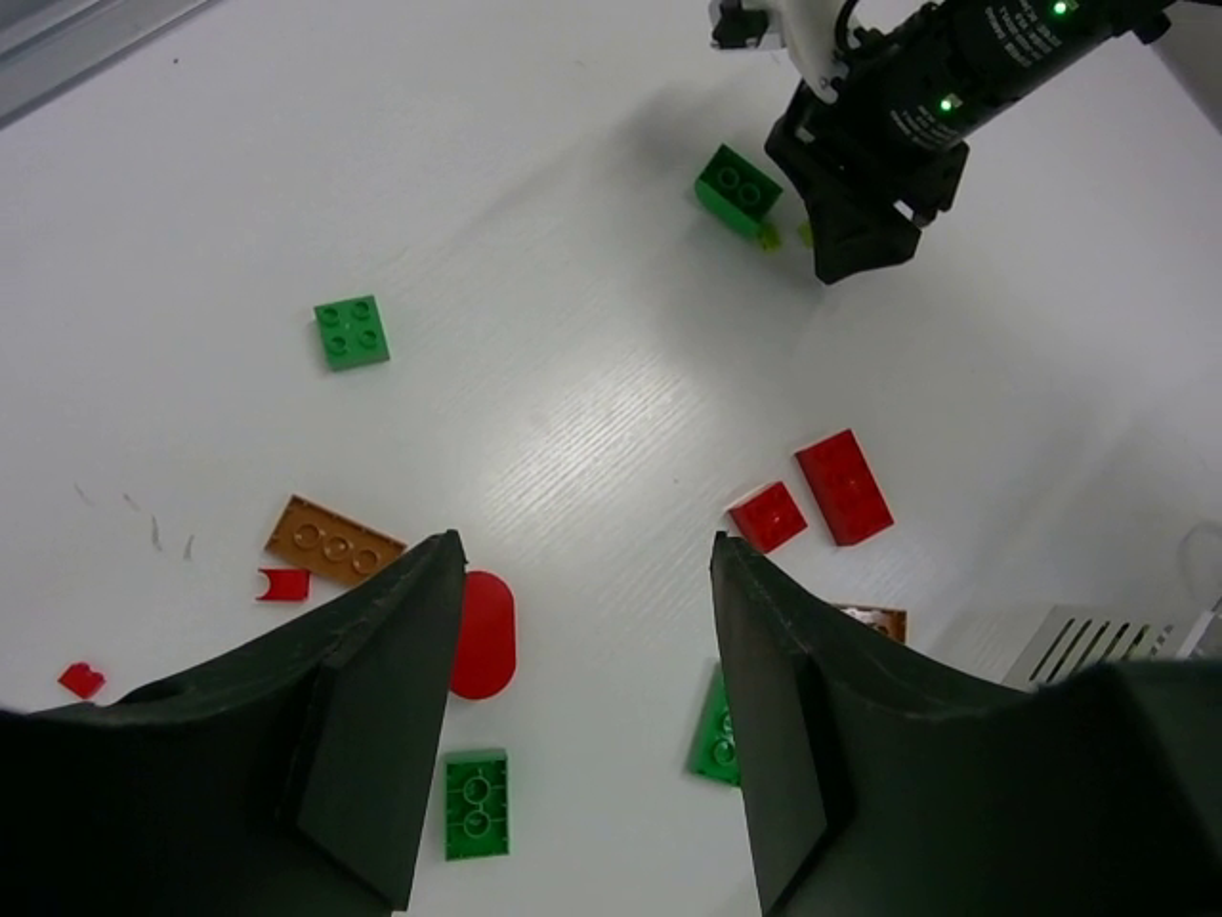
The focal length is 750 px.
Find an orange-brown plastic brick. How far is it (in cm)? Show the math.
Location: (316, 539)
Edges: (323, 575), (348, 520)
Apparent span = sqrt((348 - 323)^2 + (575 - 520)^2) = 60 px
Real span: about 3.1 cm
Distance from the camera = focal length * real span / apparent span = 750 * 3.1 / 60 = 38.8 cm
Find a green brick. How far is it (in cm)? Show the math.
Location: (478, 774)
Edges: (477, 751), (477, 856)
Apparent span = 856 - 751 = 105 px
Real span: about 5.1 cm
Distance from the camera = focal length * real span / apparent span = 750 * 5.1 / 105 = 36.4 cm
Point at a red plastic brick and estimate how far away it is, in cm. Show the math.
Location: (846, 491)
Edges: (824, 442), (867, 538)
Apparent span = sqrt((867 - 824)^2 + (538 - 442)^2) = 105 px
Real span: about 6.2 cm
Distance from the camera = focal length * real span / apparent span = 750 * 6.2 / 105 = 44.3 cm
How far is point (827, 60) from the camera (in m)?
0.356
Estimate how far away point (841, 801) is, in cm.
6.9
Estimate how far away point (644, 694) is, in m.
0.418
